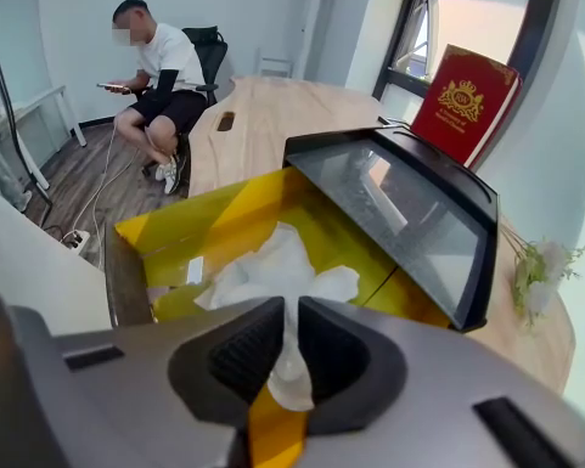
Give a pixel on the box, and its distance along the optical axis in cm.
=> (202,224), 16 centimetres
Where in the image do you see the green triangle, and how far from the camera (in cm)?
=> Green triangle not visible.
